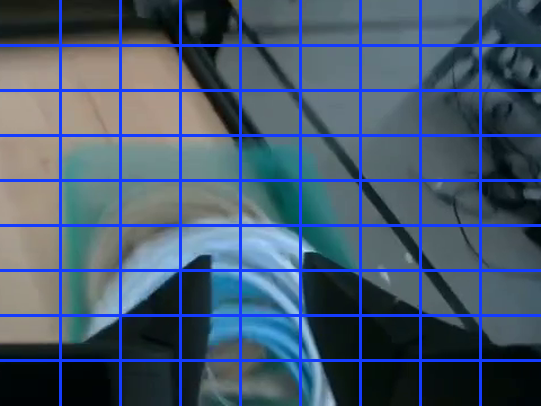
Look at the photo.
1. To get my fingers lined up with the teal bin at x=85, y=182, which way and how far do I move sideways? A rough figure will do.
Left by 12 cm.
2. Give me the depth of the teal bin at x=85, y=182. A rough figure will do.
About 28 cm.
